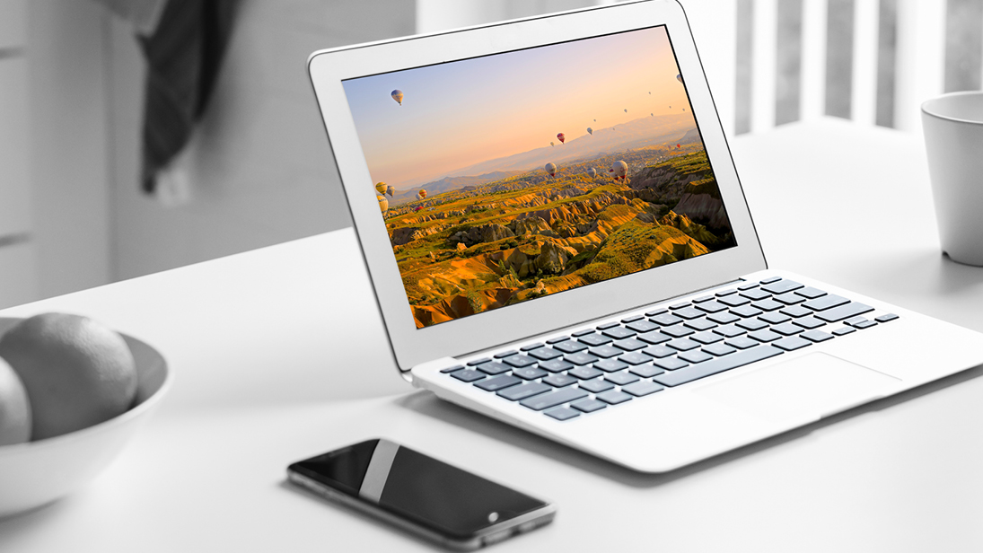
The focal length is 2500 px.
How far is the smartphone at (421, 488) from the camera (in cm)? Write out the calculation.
Edges: (287, 467), (555, 513)
Physical size across the line of sight ≈ 14.2 cm
Size in pixels = √((555 − 287)² + (513 − 467)²) = 272 px
Depth = focal length × physical size / size in pixels = 2500 × 14.2 / 272 = 130.5 cm
